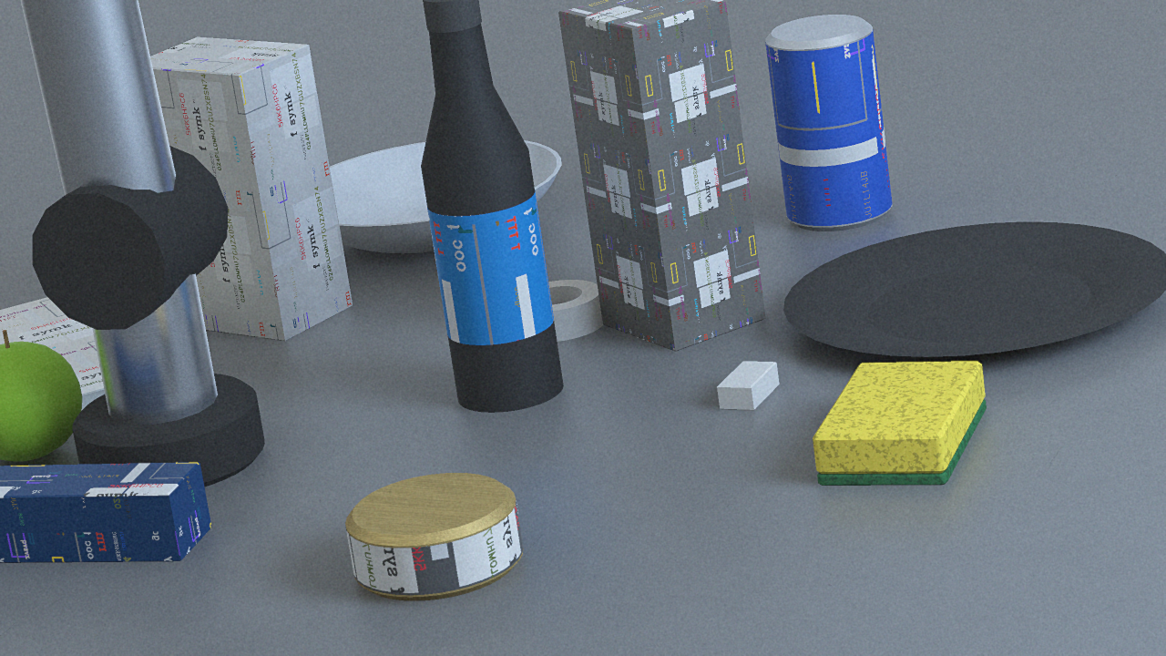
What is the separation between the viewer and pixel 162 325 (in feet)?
6.066

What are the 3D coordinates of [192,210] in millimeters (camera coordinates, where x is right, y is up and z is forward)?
(-209, 63, 1849)

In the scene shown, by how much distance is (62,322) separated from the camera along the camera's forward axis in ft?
6.991

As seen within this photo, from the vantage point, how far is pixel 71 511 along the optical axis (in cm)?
177.6

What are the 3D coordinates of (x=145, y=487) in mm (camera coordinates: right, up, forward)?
(-224, -82, 1768)

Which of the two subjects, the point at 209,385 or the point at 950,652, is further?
the point at 209,385

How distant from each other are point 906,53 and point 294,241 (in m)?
0.600

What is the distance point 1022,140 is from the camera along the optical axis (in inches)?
88.63

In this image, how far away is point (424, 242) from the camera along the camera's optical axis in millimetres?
2164

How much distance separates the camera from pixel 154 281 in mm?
1817

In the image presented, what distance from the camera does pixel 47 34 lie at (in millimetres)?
1798

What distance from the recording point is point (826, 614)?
1601mm

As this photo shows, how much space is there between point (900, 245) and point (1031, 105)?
0.318 m

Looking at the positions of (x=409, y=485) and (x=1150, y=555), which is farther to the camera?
(x=409, y=485)

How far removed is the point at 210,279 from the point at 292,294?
5.6 centimetres

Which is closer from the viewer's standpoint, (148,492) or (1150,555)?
(1150,555)

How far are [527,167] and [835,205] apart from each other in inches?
11.76
